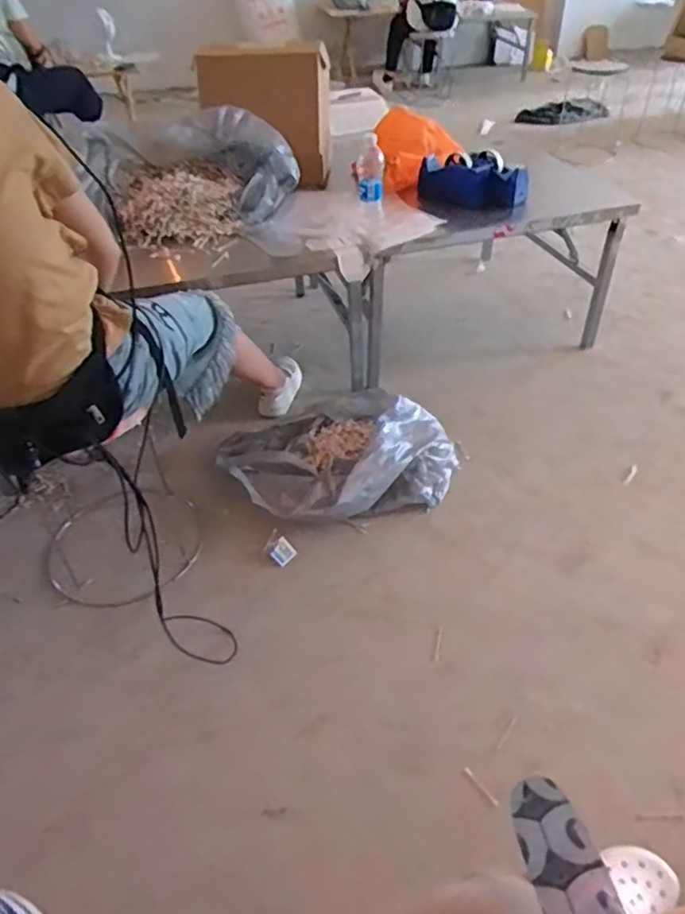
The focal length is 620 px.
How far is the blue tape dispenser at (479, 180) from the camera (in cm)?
176.9
